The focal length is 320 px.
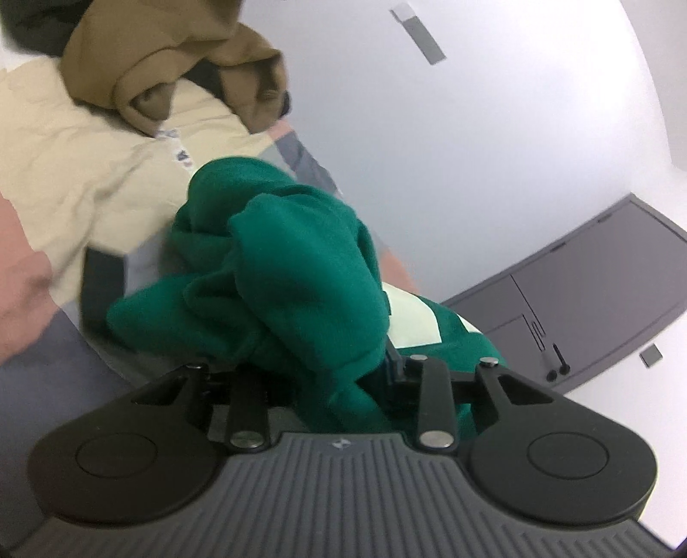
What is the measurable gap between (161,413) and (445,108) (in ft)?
5.951

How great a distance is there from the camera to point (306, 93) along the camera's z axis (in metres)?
1.491

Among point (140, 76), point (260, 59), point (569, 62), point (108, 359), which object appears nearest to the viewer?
point (108, 359)

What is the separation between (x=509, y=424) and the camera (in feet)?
0.202

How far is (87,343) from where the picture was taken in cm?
14.9

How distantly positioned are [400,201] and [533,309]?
997 millimetres

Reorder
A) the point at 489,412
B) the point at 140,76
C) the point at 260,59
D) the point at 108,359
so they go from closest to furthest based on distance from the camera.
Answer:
the point at 489,412 → the point at 108,359 → the point at 140,76 → the point at 260,59

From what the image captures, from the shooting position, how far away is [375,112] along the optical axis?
1.536 meters

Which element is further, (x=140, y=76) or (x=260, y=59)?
(x=260, y=59)

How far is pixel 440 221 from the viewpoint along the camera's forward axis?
6.051 feet

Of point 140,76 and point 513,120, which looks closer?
point 140,76

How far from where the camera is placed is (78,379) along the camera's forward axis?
0.133 m

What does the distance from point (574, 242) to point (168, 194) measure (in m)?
2.256

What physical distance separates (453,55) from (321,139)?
0.869 metres

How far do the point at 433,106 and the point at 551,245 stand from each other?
4.001 ft

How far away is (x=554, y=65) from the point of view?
124.7 centimetres

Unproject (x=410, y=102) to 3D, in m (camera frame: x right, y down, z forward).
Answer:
(0.340, -0.938, 1.495)

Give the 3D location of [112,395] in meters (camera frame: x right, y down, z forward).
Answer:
(-0.142, 0.071, 0.148)

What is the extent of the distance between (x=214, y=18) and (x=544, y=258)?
7.068 feet

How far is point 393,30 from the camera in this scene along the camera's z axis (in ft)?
4.208

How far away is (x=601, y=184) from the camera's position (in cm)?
160.1

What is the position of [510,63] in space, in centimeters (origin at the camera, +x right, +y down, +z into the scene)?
(90.5, -119.2, 130.0)
